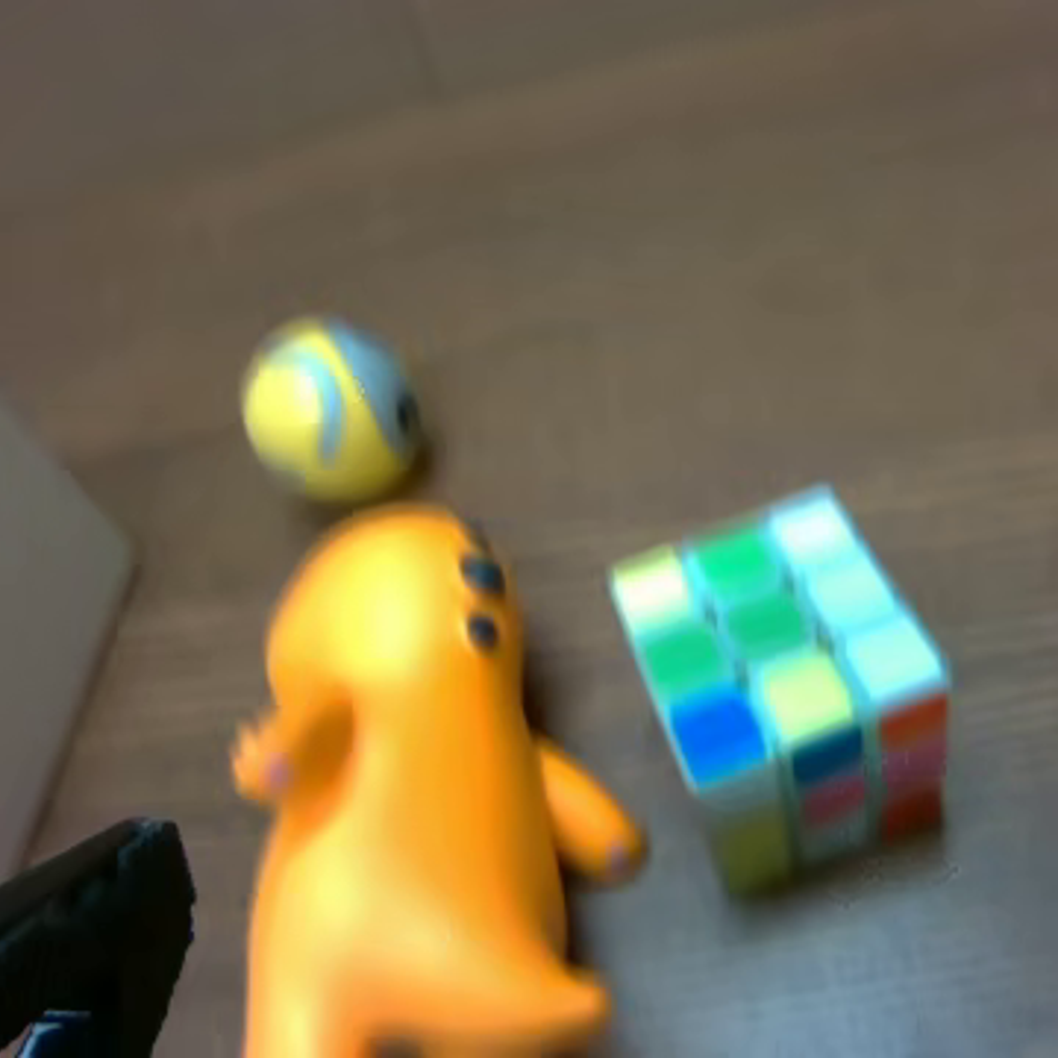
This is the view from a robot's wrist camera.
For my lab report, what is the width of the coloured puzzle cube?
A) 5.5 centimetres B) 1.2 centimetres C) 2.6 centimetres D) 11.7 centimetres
A

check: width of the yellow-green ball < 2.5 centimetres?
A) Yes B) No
B

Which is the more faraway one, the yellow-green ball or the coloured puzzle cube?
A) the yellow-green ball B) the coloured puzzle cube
A

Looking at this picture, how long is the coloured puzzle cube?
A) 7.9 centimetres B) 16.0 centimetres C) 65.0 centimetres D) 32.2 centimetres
A

